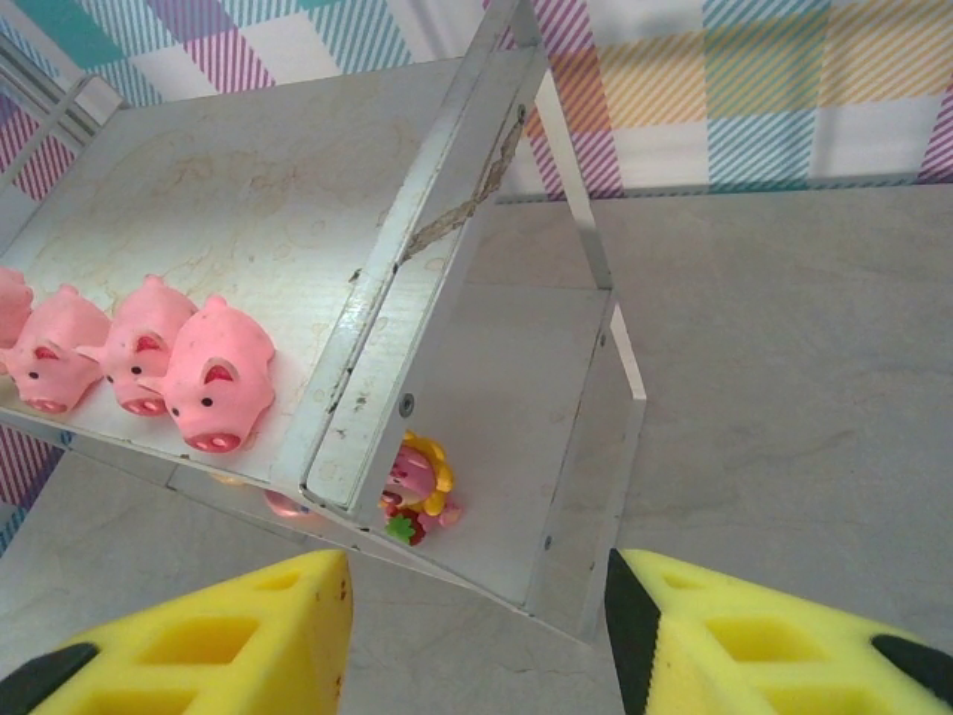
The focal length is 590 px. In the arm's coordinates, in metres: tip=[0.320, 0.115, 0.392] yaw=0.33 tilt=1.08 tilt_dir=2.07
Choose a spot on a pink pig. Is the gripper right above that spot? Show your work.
Pink pig: at (154, 313)
Where the gripper would land: (658, 709)
Error right in the picture: about -0.123 m
Error up in the picture: about 0.103 m
Picture right, in the arm's axes = (cos(yaw), sin(yaw)) = (cos(0.33), sin(0.33)) = (0.946, 0.324)
Picture up, in the arm's axes = (-sin(yaw), cos(yaw)) = (-0.324, 0.946)
Move = error right * picture right + error up * picture up = -0.123 * (0.946, 0.324) + 0.103 * (-0.324, 0.946) = (-0.150, 0.058) m
Goal = tip + move = (0.320, 0.115) + (-0.150, 0.058) = (0.170, 0.173) m
Length of the move = sqrt((-0.150)^2 + 0.058^2) = 0.161 m
Lined up (within 0.02 m)? 0.161 >= 0.02, so no
